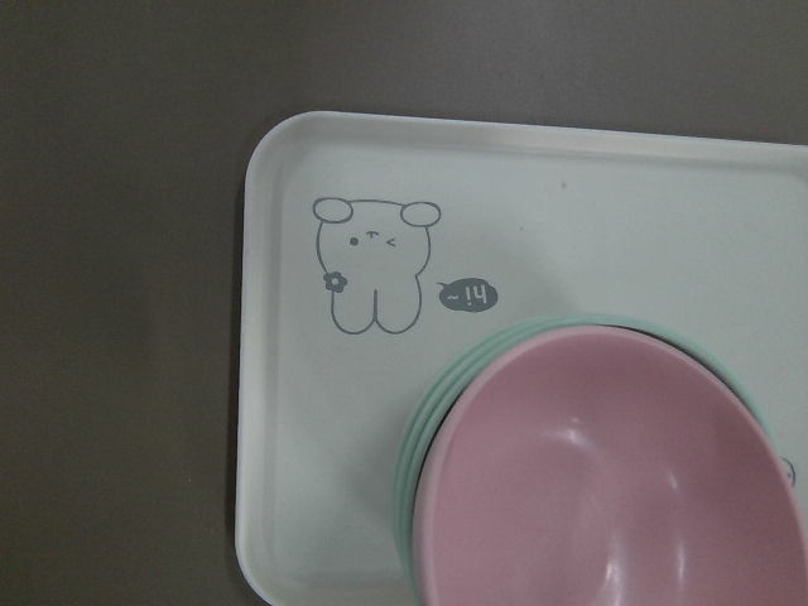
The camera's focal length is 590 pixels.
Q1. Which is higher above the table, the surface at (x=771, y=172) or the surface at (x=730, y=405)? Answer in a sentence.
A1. The surface at (x=730, y=405) is higher.

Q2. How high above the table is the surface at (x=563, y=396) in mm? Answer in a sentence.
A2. Its height is 48 millimeters.

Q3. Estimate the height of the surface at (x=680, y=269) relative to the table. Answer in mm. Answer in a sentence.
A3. Its height is 0 millimeters.

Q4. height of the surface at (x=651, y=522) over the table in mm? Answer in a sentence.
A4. Its height is 42 millimeters.

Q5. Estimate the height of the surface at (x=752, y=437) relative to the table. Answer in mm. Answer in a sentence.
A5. It's 73 millimeters up.

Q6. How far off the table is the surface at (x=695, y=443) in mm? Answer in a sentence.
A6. It's 57 millimeters up.

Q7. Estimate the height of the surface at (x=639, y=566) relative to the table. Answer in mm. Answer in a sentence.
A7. It's 41 millimeters up.

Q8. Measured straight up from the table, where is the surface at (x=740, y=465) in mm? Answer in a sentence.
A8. Its height is 67 millimeters.

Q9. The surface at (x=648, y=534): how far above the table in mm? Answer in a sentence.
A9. It's 42 millimeters up.

